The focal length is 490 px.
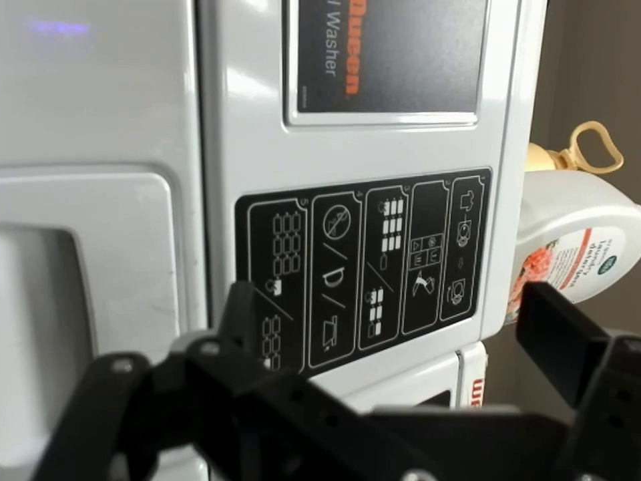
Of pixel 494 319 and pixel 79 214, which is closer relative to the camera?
pixel 79 214

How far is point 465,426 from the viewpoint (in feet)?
0.306

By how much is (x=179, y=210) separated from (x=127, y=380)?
0.407 feet

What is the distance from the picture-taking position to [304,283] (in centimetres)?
25.9

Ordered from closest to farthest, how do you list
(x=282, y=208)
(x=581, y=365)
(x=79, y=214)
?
(x=581, y=365) < (x=79, y=214) < (x=282, y=208)

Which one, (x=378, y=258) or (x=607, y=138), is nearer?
(x=378, y=258)

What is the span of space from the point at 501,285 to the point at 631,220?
0.641 ft

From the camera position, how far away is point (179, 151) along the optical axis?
20.8 cm

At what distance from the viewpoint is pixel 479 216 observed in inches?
13.55

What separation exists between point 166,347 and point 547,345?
0.515 feet

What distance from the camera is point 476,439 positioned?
9.0 cm

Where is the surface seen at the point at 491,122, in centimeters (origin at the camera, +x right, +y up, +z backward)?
(11.2, 7.7, -32.9)

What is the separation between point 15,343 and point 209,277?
0.278ft

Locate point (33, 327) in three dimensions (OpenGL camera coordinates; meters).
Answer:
(-0.120, -0.036, -0.198)

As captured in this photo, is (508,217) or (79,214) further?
(508,217)

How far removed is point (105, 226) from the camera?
0.196 meters

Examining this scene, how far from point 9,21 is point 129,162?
63mm

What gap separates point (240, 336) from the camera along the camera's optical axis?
12.5cm

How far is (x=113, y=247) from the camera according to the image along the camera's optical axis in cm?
19.9

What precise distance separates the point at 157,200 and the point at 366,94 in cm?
12.0

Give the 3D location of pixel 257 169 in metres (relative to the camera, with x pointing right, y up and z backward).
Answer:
(-0.029, 0.033, -0.226)

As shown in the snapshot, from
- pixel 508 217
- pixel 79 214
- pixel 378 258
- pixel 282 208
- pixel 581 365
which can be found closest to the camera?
pixel 581 365

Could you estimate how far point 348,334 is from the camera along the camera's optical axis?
0.951 feet
